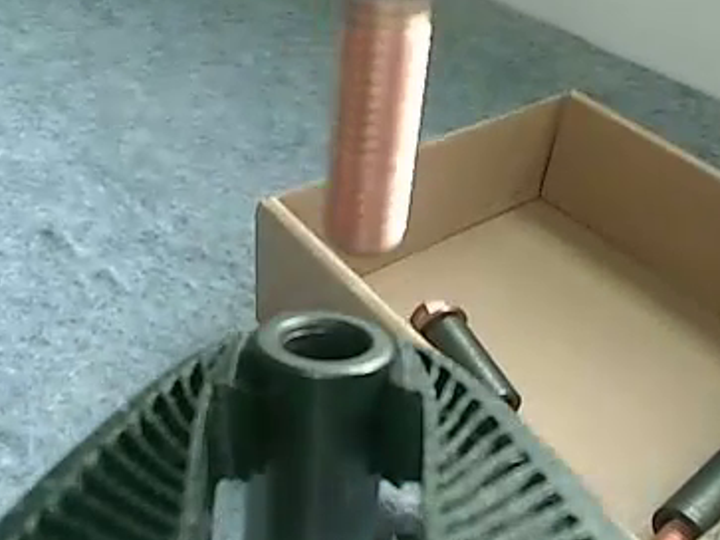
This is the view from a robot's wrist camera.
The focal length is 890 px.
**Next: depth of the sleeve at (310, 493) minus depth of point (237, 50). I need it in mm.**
-360 mm.

